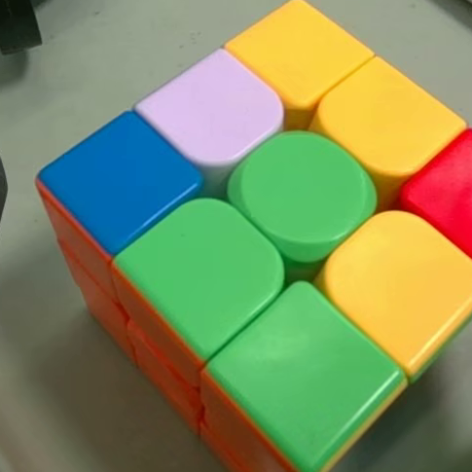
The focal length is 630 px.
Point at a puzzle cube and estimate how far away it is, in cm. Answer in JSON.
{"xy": [294, 221], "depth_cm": 8.7}
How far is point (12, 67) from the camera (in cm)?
17.3
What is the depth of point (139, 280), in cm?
8.3
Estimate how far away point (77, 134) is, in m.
0.163
